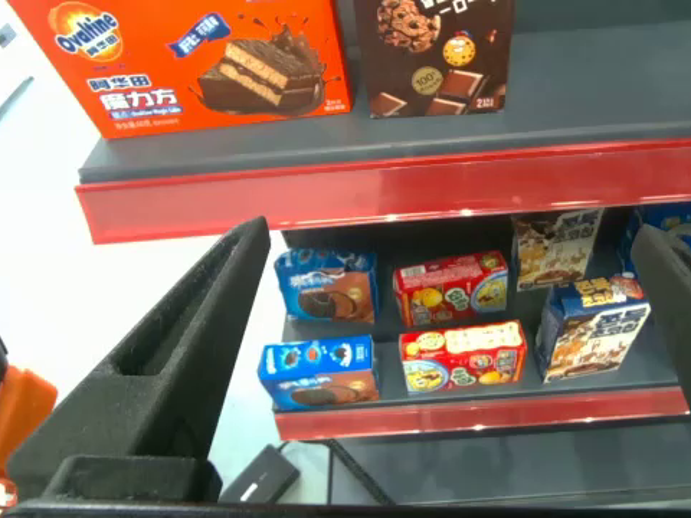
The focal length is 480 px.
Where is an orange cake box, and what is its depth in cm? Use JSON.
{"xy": [180, 65], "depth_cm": 27.3}
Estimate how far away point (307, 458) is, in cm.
100.2
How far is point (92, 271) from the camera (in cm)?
133.6
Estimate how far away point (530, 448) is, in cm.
89.2
